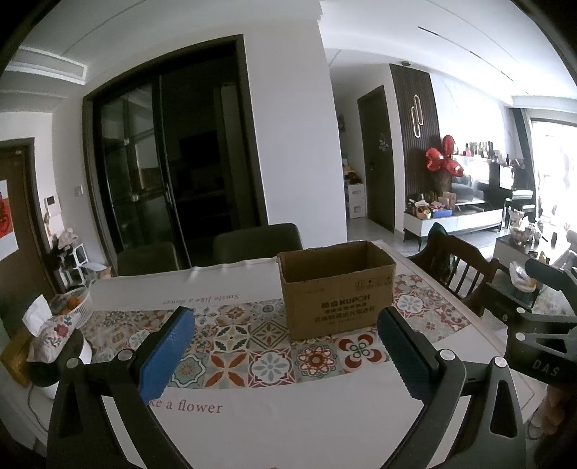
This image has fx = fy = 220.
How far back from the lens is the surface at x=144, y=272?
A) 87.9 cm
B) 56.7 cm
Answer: A)
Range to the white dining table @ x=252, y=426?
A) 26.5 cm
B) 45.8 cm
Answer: A)
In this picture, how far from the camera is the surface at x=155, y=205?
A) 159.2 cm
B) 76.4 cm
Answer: A)
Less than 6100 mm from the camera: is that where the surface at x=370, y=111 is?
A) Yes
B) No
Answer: A)
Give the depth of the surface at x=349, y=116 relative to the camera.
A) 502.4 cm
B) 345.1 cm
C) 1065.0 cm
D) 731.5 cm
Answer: B)
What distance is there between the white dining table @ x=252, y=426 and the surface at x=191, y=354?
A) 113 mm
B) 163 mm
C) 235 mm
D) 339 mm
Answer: C)
